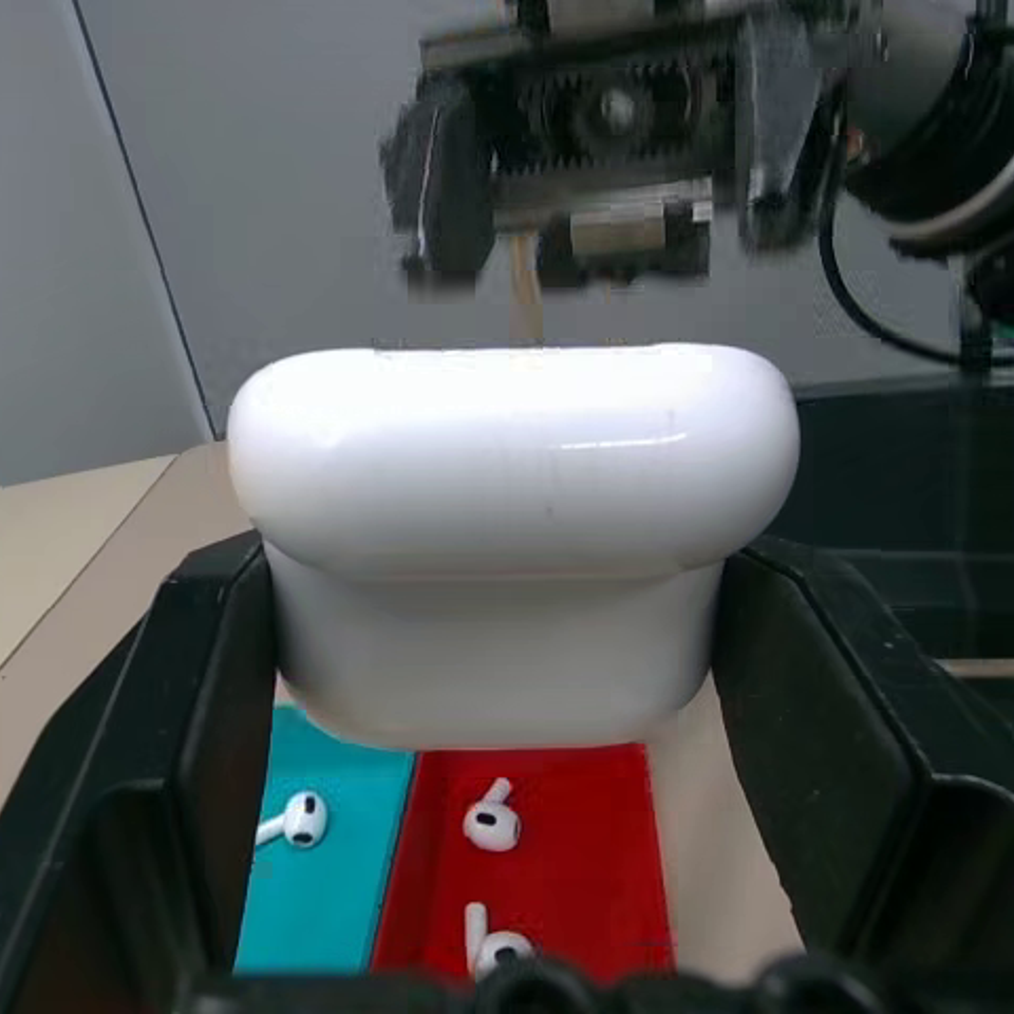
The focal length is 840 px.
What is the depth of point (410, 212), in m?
0.141
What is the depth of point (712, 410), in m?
0.071
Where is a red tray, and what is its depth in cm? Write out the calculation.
Pixel: (603, 907)
Edges: (393, 864), (660, 864)
Size in pixels = 660 - 393 = 267 px
Physical size ≈ 8.0 cm
Depth = focal length × physical size / size in pixels = 840 × 8.0 / 267 = 25.2 cm
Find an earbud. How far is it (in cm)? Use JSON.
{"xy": [489, 822], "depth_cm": 27.2}
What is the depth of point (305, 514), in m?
0.074
